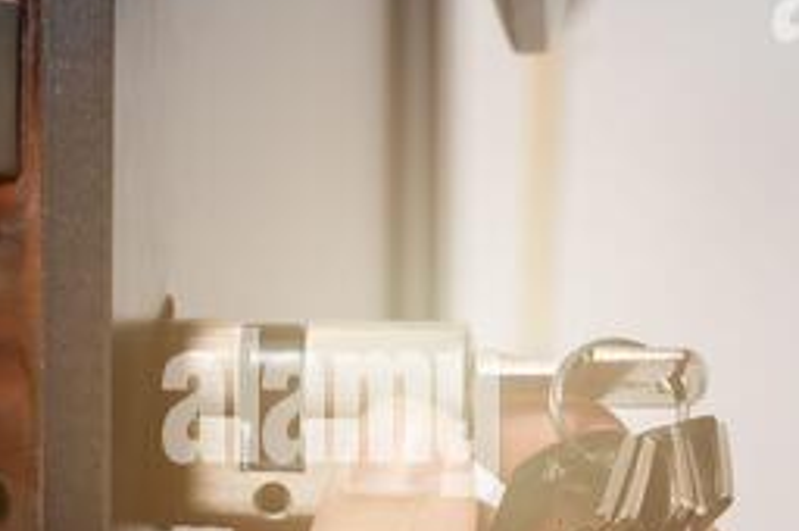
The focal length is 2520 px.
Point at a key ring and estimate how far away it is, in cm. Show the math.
Location: (669, 385)
Edges: (550, 388), (703, 376)
Apparent span = √((703 - 550)² + (388 - 376)²) = 153 px
Physical span ≈ 2.2 cm
Depth = focal length × physical span / apparent span = 2520 × 2.2 / 153 = 36.2 cm
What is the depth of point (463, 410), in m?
0.356
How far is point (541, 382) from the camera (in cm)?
35.8
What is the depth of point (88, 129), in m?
0.327
